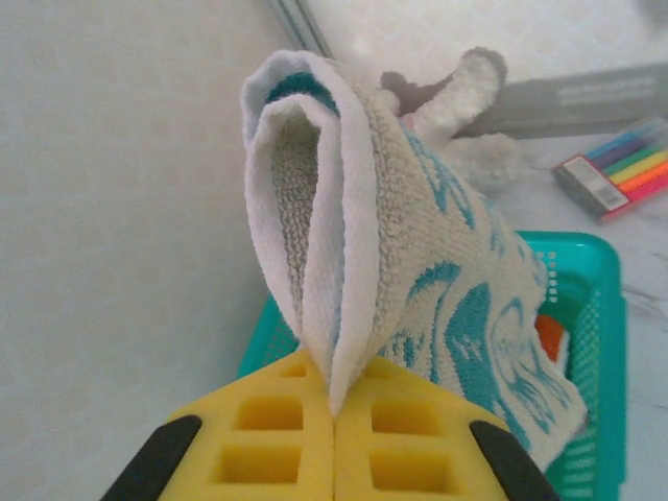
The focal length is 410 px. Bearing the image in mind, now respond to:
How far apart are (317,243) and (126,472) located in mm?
45

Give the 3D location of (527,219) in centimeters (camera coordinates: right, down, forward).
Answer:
(25.0, -3.7, 52.1)

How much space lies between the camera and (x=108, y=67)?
37.6cm

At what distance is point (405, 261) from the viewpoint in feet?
0.257

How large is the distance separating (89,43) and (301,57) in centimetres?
38.0

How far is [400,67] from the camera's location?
1.985 ft

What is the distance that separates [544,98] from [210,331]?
54.6 cm

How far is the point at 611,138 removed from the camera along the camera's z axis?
1.665 ft

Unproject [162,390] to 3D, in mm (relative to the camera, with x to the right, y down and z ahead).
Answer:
(-187, 157, 447)

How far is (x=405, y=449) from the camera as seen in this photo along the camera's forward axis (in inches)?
2.33

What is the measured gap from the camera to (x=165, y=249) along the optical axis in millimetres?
440

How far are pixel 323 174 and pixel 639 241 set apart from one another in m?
0.504

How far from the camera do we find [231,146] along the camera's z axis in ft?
1.682

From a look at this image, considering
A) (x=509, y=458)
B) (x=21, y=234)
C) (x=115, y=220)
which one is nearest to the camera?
(x=509, y=458)

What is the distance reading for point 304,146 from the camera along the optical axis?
0.083 metres

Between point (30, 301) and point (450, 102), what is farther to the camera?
point (450, 102)

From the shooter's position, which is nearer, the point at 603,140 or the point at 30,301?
the point at 30,301

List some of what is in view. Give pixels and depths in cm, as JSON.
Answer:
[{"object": "bright orange towel", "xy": [550, 336], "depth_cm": 40.5}, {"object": "teal basket", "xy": [595, 313], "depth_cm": 35.1}]
